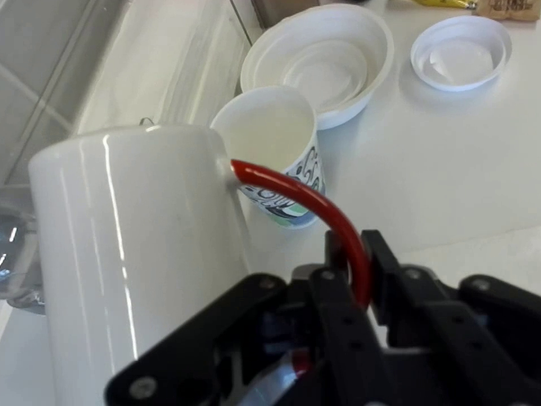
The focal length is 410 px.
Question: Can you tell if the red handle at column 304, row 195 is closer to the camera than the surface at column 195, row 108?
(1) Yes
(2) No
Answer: 1

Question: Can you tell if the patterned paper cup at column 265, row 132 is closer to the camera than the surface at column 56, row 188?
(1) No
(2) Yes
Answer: 1

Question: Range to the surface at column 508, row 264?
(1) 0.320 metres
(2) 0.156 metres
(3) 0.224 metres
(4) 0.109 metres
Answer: 1

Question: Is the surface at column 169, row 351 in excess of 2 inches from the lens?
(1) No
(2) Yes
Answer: 2

